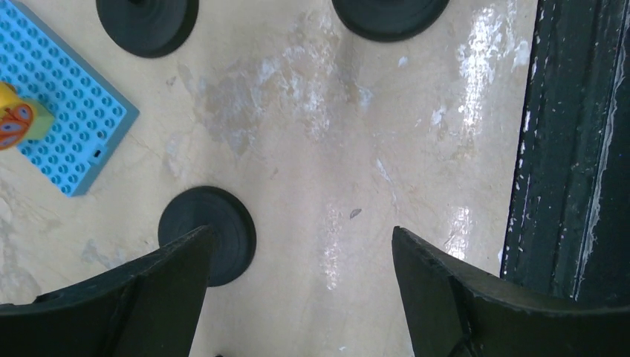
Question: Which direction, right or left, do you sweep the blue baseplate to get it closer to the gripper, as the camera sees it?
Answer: Right

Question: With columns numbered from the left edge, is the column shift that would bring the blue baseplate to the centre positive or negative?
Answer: Positive

